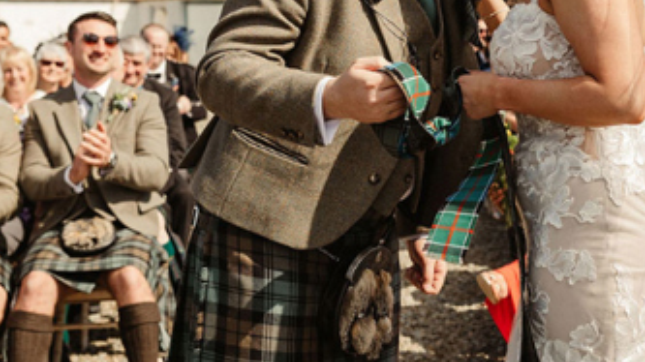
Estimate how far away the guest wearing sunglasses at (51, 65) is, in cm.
628.9
